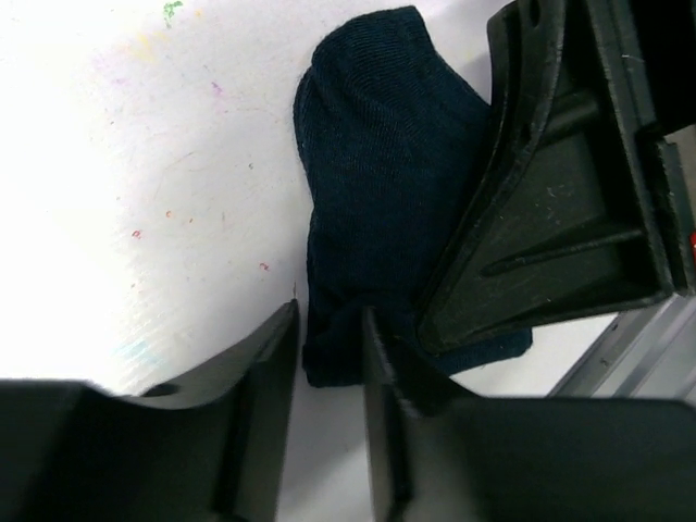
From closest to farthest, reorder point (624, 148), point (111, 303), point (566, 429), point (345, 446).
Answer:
point (566, 429)
point (624, 148)
point (111, 303)
point (345, 446)

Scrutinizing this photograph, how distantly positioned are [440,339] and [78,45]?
0.16 m

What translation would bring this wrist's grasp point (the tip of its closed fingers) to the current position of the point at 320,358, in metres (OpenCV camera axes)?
(-0.003, 0.016, 0.002)

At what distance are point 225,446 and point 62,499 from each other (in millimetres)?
31

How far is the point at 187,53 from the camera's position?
148 mm

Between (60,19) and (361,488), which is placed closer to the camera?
(60,19)

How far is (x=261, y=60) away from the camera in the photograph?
0.16 meters

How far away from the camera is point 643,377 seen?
0.714ft

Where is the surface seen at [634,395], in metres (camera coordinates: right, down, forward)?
(0.147, 0.067, 0.215)

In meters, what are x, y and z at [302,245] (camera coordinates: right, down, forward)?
(-0.016, -0.007, 0.160)

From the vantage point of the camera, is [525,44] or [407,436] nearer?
[407,436]

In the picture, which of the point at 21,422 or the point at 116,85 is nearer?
the point at 21,422

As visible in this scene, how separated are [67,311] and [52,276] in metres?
0.01

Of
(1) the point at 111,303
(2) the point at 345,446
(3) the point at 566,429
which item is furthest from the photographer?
(2) the point at 345,446

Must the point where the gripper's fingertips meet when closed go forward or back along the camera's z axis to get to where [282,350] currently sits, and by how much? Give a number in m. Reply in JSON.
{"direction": "back", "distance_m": 0.040}

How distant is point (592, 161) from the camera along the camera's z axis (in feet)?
0.42

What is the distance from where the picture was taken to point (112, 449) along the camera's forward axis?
39 millimetres

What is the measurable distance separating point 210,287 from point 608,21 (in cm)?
13.9

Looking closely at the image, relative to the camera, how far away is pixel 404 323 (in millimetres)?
160

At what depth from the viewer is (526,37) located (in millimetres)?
122

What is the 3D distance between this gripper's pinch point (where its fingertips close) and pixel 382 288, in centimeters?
2.6

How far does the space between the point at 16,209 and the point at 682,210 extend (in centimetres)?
19.6

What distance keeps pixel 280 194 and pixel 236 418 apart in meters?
0.10

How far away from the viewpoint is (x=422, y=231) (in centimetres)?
17.0

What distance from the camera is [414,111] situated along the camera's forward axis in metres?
0.17

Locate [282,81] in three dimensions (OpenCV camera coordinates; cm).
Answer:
(-2.4, -6.9, 16.0)

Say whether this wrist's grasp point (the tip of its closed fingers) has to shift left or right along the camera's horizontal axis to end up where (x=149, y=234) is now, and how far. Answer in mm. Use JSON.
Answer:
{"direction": "left", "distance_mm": 60}
